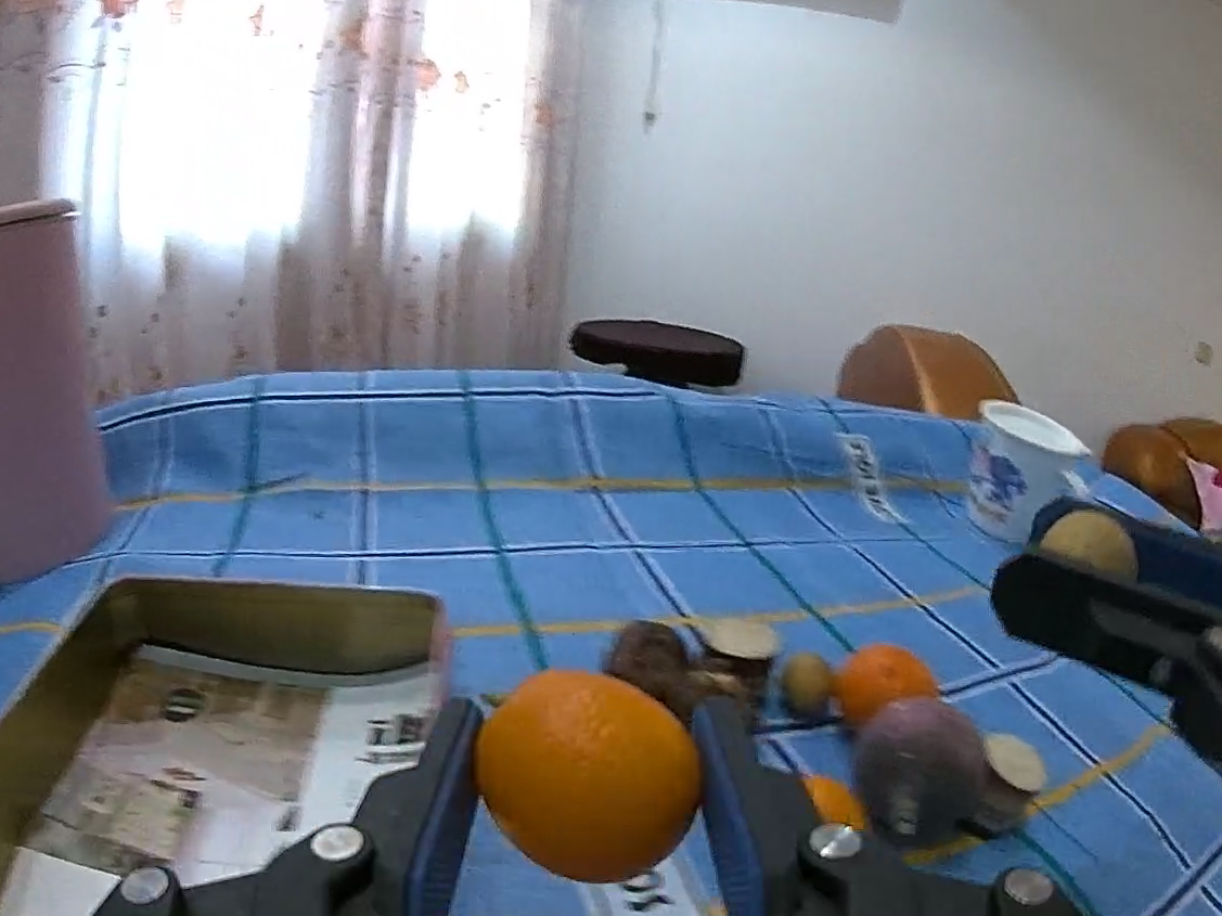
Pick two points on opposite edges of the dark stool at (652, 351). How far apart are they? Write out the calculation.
Real size ≈ 58.2 cm
Edges: (570, 335), (741, 369)
Size in pixels = sqrt((741 - 570)^2 + (369 - 335)^2) = 174 px
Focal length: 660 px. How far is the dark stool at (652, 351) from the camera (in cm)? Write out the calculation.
Distance from the camera = focal length * real size / size in pixels = 660 * 58.2 / 174 = 220.8 cm
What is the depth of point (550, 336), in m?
2.500
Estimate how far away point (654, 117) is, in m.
2.203
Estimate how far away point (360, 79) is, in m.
1.100
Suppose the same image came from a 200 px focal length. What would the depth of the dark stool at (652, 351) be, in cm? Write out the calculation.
Distance from the camera = focal length * real size / size in pixels = 200 * 58.2 / 174 = 66.9 cm
